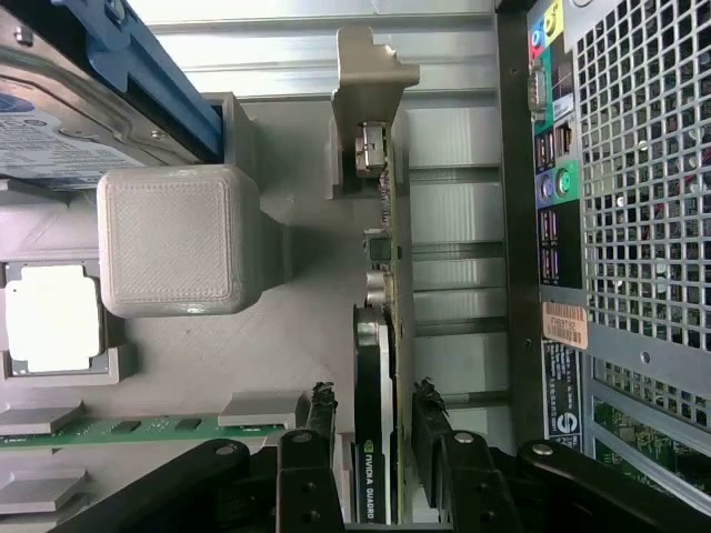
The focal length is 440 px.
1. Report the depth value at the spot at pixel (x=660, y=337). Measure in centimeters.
13.6 cm
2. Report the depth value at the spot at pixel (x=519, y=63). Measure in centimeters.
20.9 cm
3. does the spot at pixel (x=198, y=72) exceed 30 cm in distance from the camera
nope
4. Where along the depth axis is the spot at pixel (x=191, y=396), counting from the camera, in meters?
0.222 m
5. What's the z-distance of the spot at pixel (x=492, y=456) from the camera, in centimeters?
10.3 cm
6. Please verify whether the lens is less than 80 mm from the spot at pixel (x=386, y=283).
nope
